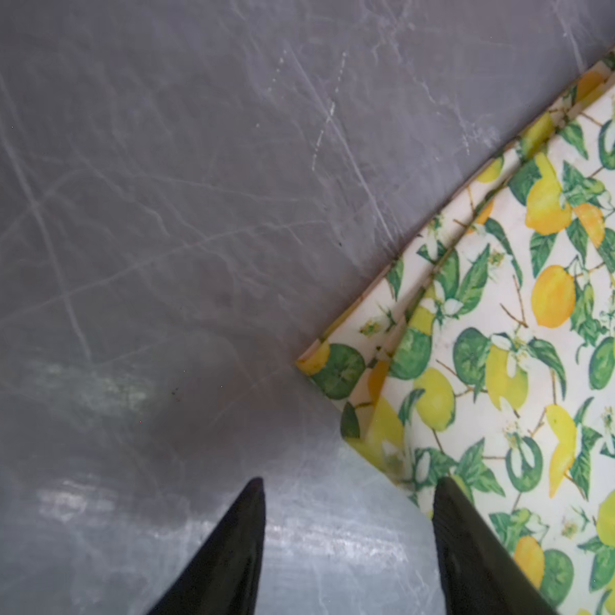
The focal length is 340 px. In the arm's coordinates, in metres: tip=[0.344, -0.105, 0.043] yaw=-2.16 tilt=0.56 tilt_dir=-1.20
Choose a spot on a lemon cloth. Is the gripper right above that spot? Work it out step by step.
Lemon cloth: at (591, 351)
Where the gripper would land: (320, 452)
Error right in the picture ~ 0.115 m
Error up in the picture ~ 0.030 m
Picture right, in the arm's axes = (cos(yaw), sin(yaw)) = (cos(-2.16), sin(-2.16)) = (-0.556, -0.831)
Picture up, in the arm's axes = (-sin(yaw), cos(yaw)) = (0.831, -0.556)
Move = error right * picture right + error up * picture up = 0.115 * (-0.556, -0.831) + 0.030 * (0.831, -0.556) = (-0.039, -0.112) m
Target = tip + move = (0.344, -0.105) + (-0.039, -0.112) = (0.305, -0.217) m
Distance to move = sqrt((-0.039)**2 + (-0.112)**2) = 0.119 m
Lined up (within 0.02 m)? 0.119 >= 0.02, so no
